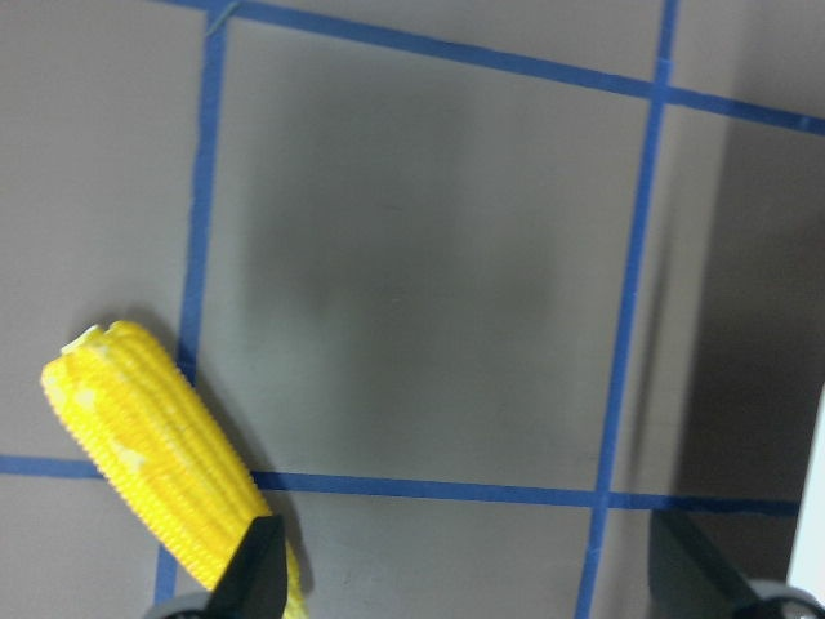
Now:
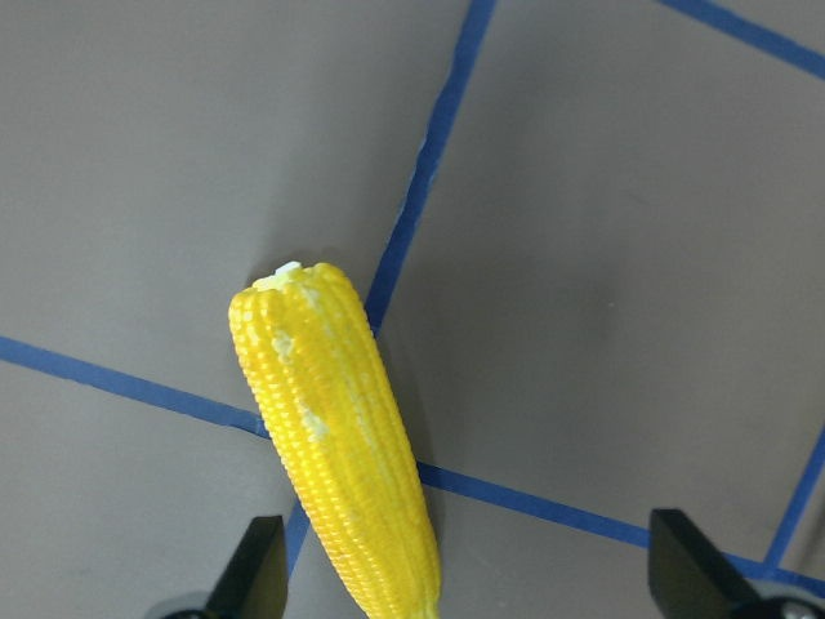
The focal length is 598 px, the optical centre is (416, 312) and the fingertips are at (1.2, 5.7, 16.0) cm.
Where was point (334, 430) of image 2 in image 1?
[150, 458]
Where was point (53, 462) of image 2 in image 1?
out of view
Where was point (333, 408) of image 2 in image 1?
[144, 440]
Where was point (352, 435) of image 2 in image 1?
[168, 459]
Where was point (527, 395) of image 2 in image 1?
[341, 391]
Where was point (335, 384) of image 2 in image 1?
[141, 420]
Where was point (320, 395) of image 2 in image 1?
[129, 432]
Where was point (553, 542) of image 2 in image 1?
[403, 514]
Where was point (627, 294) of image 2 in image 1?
[406, 288]
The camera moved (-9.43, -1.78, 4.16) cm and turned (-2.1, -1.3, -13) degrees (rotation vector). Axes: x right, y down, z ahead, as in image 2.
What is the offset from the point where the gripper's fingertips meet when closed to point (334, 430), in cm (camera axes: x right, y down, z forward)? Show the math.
In image 1: (150, 458)
Lens distortion: small
Corrected for the turn = (150, 458) rotated by (2.1, 1.3, 13) degrees = (145, 373)
Disparity in x = 145 − 334 = -189 px
Pixels from centre = 145 − 416 = -271 px
Depth = (focal length × move right − pixels from centre × move ahead) ÷ disparity = (598 × (-9.43) − (-271) × 4.16) ÷ (-189) = (-5639.14 − (-1127.36)) ÷ (-189) = -4511.78 ÷ (-189) = 23.9 cm
Right of the camera = (x − centre x) × depth ÷ focal length = (334 − 416) × 23.9 ÷ 598 = -3.3 cm
Down from the camera = (y − centre y) × depth ÷ focal length = (430 − 312) × 23.9 ÷ 598 = 4.7 cm
Offset = (right, down, depth) − fingertips = (-3.3, 4.7, 23.9) − (1.2, 5.7, 16.0) = (-4.5, -1.0, 7.9) cm
Would closing now pinch that exact spot? no
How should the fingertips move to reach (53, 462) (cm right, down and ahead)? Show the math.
In image 1: out of view, so can't triangulate
Depth by eye ≈ 26.1 cm
Right of the camera = (x − centre x) × depth ÷ focal length = (53 − 416) × 26.1 ÷ 598 = -15.8 cm
Down from the camera = (y − centre y) × depth ÷ focal length = (462 − 312) × 26.1 ÷ 598 = 6.5 cm
Offset = (right, down, depth) − fingertips = (-15.8, 6.5, 26.1) − (1.2, 5.7, 16.0) = (-17.0, 0.8, 10.1) cm
Would closing now pinch that exact spot? no
